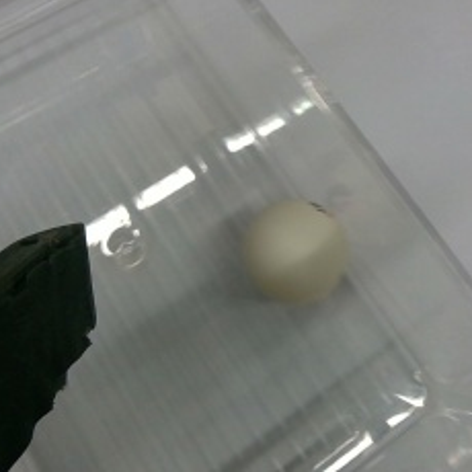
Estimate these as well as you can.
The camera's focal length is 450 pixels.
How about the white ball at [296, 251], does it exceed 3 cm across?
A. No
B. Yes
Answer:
B
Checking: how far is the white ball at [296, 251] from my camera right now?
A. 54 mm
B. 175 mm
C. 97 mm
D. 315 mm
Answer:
B
